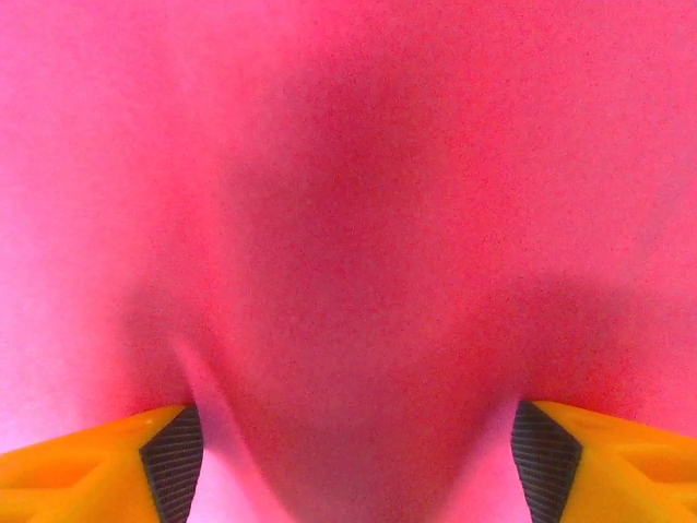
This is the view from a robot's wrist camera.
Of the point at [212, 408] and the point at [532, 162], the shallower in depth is the point at [532, 162].
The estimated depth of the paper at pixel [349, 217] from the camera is 7.4 cm.
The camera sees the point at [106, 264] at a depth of 7.8 cm.
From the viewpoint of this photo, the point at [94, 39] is 6.3 cm away.
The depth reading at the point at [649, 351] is 8.4 cm.
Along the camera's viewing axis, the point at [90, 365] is 8.8 cm out.
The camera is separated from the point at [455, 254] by 7.6 cm.
